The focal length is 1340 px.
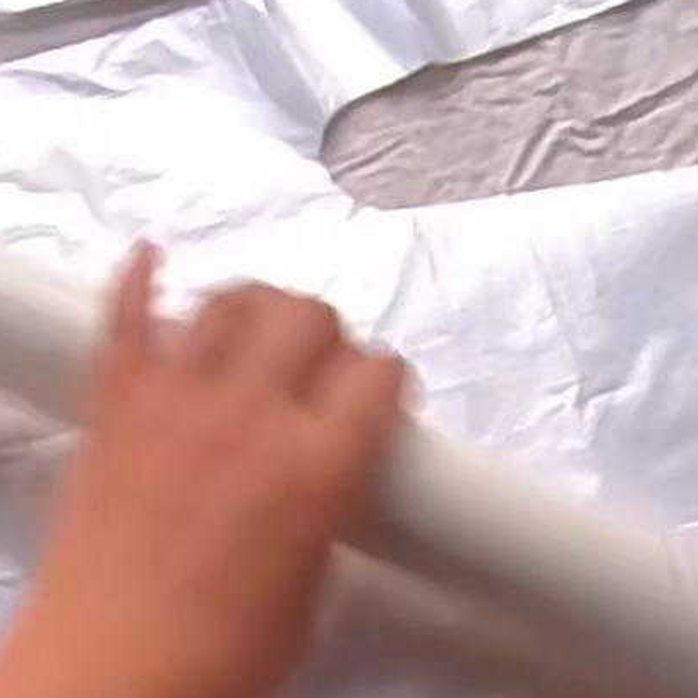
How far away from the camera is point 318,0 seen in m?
0.441

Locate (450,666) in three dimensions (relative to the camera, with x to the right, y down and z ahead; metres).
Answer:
(0.027, 0.086, 0.374)

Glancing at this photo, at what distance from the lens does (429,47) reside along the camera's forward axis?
0.440 meters

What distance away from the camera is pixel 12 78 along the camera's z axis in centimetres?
43.9

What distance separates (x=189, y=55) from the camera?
0.442 meters

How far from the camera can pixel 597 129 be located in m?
0.438

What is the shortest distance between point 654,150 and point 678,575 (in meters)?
0.158

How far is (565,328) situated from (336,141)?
0.310 feet

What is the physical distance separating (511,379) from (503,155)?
7.9cm

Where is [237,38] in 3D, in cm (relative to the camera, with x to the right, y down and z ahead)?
(-3.7, -10.4, 44.1)

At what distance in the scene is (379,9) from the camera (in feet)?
1.446

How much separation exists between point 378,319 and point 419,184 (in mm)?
50

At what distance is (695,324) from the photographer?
41.1 cm

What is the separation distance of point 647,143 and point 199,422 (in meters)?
0.199

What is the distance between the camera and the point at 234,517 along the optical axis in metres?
0.301

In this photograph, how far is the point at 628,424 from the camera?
39.8cm

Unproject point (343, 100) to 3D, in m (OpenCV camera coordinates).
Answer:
(-0.002, -0.080, 0.430)
